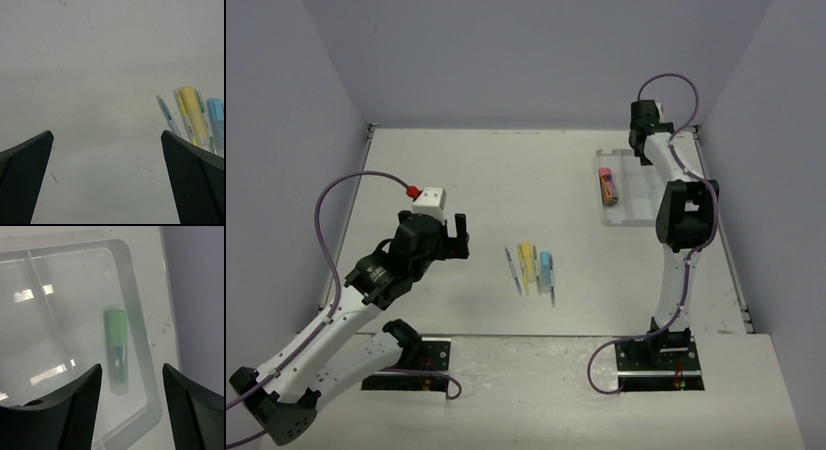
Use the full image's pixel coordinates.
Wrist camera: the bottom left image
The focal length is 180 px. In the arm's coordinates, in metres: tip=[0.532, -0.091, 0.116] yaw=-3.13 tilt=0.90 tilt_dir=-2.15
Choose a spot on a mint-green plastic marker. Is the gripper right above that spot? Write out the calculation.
Mint-green plastic marker: at (116, 352)
Where the gripper would land: (87, 344)
Offset right in the picture ≈ 0.038 m
Offset up in the picture ≈ -0.013 m
Picture right, in the arm's axes = (cos(yaw), sin(yaw)) = (cos(-3.13), sin(-3.13)) = (-1.000, -0.012)
Picture up, in the arm's axes = (-sin(yaw), cos(yaw)) = (0.012, -1.000)
Move = offset right · picture right + offset up · picture up = 0.038 · (-1.000, -0.012) + (-0.013) · (0.012, -1.000) = (-0.038, 0.013) m
New position = tip + move = (0.532, -0.091) + (-0.038, 0.013) = (0.494, -0.078) m
Length of the move = √((-0.038)² + 0.013²) = 0.040 m
Lined up (within 0.02 m)? 0.040 ≥ 0.02, so no
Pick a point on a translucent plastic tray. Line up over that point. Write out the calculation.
Translucent plastic tray: at (137, 319)
Where the gripper would land: (87, 344)
Offset right in the picture ≈ 0.062 m
Offset up in the picture ≈ 0.030 m
Picture right, in the arm's axes = (cos(yaw), sin(yaw)) = (cos(-3.13), sin(-3.13)) = (-1.000, -0.012)
Picture up, in the arm's axes = (-sin(yaw), cos(yaw)) = (0.012, -1.000)
Move = offset right · picture right + offset up · picture up = 0.062 · (-1.000, -0.012) + 0.030 · (0.012, -1.000) = (-0.062, -0.031) m
New position = tip + move = (0.532, -0.091) + (-0.062, -0.031) = (0.470, -0.122) m
Length of the move = √((-0.062)² + (-0.031)²) = 0.069 m
Already lined up (within 0.02 m)? 0.069 ≥ 0.02, so no
